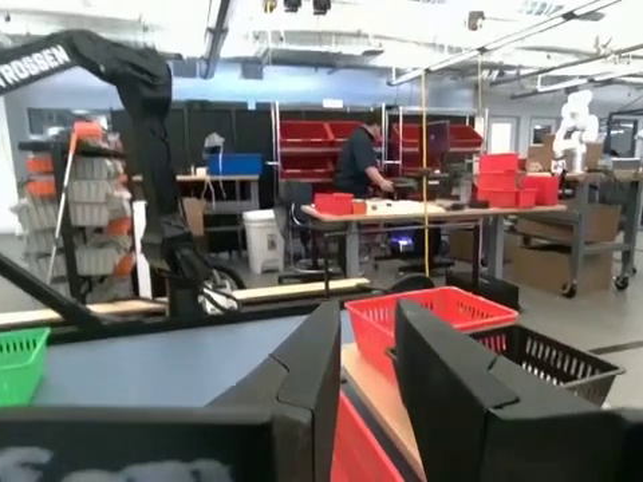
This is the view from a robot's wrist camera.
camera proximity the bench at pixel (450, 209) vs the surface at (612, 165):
bench at pixel (450, 209)
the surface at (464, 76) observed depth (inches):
195
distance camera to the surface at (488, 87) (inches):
190
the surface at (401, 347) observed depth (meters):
0.10
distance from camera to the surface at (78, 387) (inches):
19
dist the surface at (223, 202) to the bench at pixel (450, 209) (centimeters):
204
